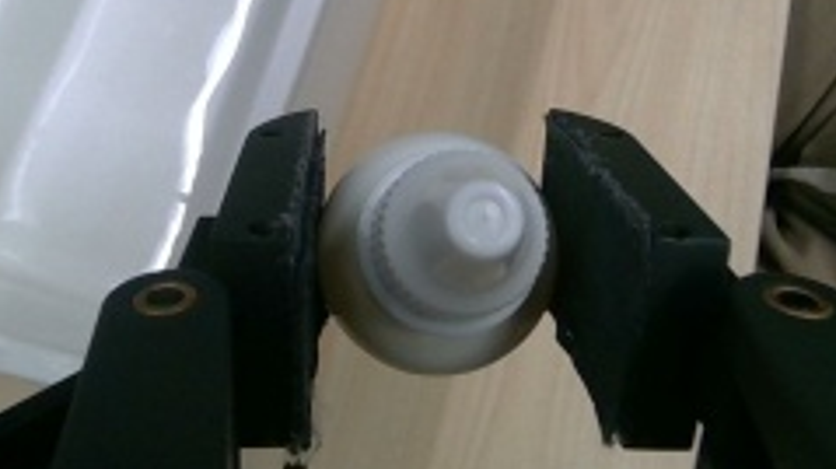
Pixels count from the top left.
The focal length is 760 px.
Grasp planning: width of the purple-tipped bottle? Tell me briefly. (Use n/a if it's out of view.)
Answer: n/a
